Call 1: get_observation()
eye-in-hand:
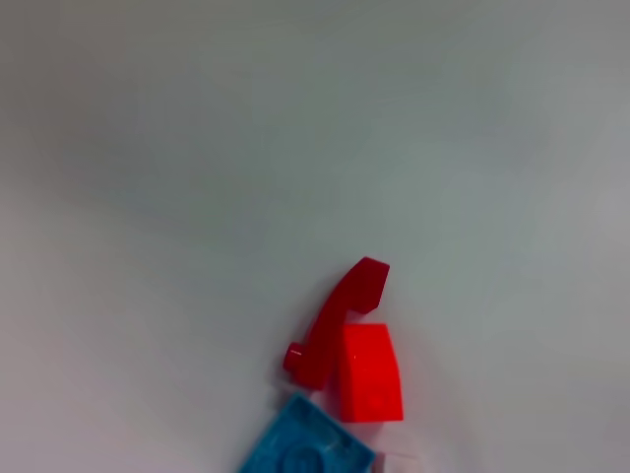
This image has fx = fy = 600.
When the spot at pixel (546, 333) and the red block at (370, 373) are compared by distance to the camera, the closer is the red block at (370, 373).
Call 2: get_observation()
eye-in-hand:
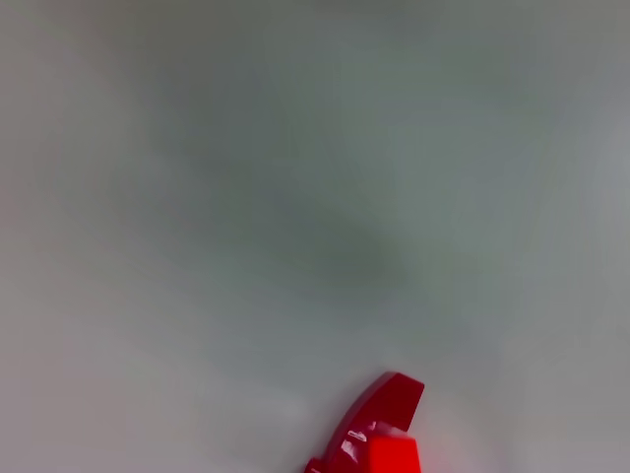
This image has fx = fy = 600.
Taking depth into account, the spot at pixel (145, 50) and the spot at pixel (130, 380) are 11.4 centimetres apart.
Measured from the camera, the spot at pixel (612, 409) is 20.7 centimetres away.
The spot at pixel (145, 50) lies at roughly 21.3 centimetres from the camera.
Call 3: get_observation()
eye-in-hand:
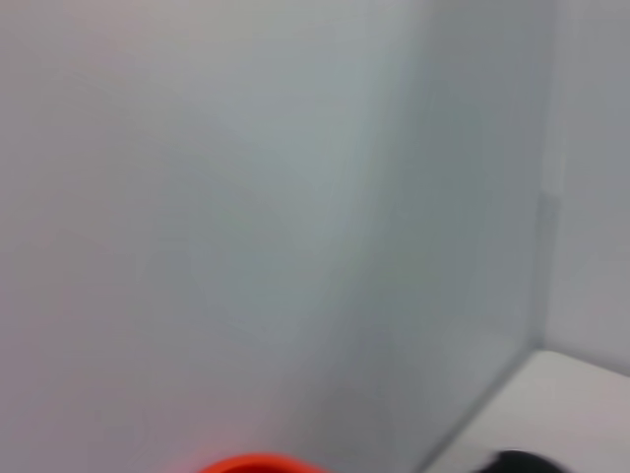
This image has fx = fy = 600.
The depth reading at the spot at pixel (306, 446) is 47.9 centimetres.
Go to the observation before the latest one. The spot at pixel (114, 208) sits 20.2 centimetres from the camera.
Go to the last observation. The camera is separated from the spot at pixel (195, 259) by 34.3 centimetres.
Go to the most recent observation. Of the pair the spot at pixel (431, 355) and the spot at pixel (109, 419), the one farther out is the spot at pixel (431, 355).
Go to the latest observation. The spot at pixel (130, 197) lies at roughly 29.9 centimetres from the camera.
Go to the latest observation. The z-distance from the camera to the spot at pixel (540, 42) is 64.9 centimetres.
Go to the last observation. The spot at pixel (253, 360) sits 40.5 centimetres from the camera.
